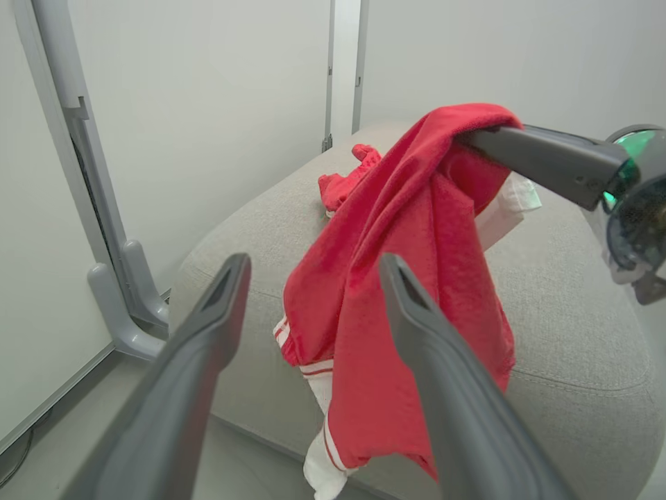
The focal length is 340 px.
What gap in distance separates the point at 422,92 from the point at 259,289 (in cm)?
110.1

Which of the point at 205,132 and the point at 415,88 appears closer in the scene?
the point at 205,132

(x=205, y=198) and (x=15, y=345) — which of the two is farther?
(x=205, y=198)

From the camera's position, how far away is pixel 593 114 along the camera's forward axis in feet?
3.43

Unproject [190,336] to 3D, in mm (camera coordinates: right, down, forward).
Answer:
(-32, 19, 76)

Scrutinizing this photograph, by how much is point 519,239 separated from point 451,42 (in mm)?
965

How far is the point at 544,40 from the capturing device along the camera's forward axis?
100.1 cm

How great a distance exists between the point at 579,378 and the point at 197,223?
765mm

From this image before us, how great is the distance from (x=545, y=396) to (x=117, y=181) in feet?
2.21

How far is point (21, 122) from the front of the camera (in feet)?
1.35

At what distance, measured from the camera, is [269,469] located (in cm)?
53.4

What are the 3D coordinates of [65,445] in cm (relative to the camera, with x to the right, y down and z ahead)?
(-44.6, 32.7, 54.5)

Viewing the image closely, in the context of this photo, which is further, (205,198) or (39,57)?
(205,198)

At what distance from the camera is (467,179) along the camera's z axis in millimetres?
177

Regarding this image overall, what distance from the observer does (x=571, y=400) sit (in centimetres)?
28.3

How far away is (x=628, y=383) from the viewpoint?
0.29 m

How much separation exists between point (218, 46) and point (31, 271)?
0.58 m

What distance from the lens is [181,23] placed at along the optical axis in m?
0.62

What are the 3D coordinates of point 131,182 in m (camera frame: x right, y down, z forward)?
(-0.371, -0.125, 0.607)

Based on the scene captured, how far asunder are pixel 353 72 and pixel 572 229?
3.461 feet

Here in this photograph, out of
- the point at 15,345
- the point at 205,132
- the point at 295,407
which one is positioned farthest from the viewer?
the point at 205,132

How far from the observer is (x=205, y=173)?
0.79 metres

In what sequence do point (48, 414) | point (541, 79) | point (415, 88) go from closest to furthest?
point (48, 414)
point (541, 79)
point (415, 88)
